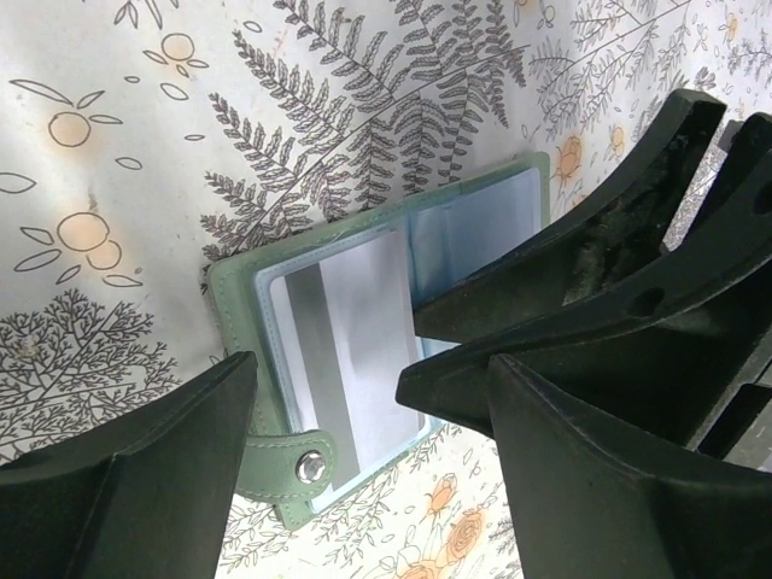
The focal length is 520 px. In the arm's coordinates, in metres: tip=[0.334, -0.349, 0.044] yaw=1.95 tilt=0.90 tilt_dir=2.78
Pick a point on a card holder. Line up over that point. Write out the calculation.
Card holder: at (315, 294)
Spot straight below the gripper: (321, 337)
Gap right in the picture ≈ -0.002 m
Gap up in the picture ≈ 0.014 m
Picture right, in the arm's axes = (cos(yaw), sin(yaw)) = (cos(1.95), sin(1.95)) = (-0.370, 0.929)
Picture up, in the arm's axes = (-sin(yaw), cos(yaw)) = (-0.929, -0.370)
Move = gap right × picture right + gap up × picture up = -0.002 × (-0.370, 0.929) + 0.014 × (-0.929, -0.370) = (-0.012, -0.007) m
Goal = tip + move = (0.334, -0.349) + (-0.012, -0.007) = (0.322, -0.356) m
Length of the move = √((-0.012)² + (-0.007)²) = 0.014 m
Lined up to begin with (within 0.02 m)? 0.014 < 0.02, so yes
